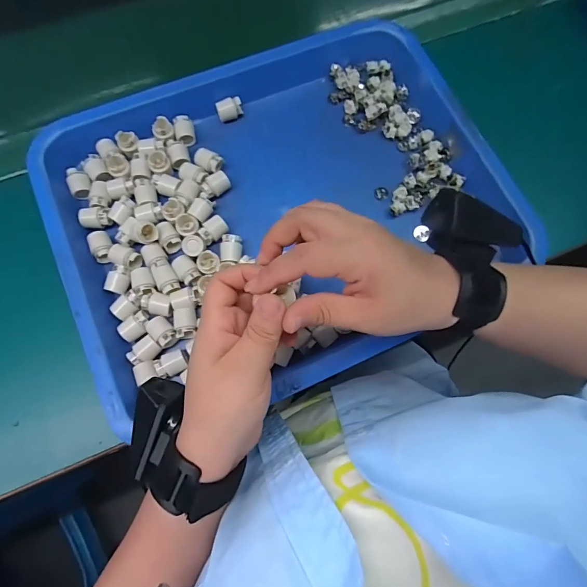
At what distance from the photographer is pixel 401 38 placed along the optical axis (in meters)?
0.411

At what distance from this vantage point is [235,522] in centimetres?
22.3

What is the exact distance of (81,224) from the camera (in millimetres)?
366

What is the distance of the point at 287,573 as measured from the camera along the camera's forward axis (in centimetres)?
18.0

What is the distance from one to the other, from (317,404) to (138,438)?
0.609 ft

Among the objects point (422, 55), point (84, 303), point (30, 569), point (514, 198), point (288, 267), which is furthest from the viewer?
point (30, 569)

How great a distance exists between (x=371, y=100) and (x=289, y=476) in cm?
39.1

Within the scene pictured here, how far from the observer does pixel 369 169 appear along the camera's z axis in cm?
40.8

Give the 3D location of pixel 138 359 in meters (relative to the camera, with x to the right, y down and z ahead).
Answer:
(-0.140, 0.059, 0.332)

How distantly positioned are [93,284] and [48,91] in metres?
0.937

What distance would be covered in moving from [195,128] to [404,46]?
249mm

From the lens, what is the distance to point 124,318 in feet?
1.129

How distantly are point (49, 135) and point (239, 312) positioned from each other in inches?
11.85

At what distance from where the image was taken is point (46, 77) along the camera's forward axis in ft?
3.172

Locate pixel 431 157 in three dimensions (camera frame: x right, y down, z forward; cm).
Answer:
(15.0, -14.8, 40.0)

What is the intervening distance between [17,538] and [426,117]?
3.245 ft

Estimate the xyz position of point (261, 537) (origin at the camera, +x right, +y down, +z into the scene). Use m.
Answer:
(-0.017, 0.132, 0.199)

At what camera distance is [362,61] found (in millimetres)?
437

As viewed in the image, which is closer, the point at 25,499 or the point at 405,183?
the point at 405,183

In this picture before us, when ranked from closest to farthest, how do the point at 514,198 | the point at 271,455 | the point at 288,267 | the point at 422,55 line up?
1. the point at 288,267
2. the point at 271,455
3. the point at 514,198
4. the point at 422,55

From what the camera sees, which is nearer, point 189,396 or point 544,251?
point 189,396

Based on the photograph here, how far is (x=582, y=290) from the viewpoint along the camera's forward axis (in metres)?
0.277

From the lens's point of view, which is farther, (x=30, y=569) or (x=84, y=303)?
(x=30, y=569)
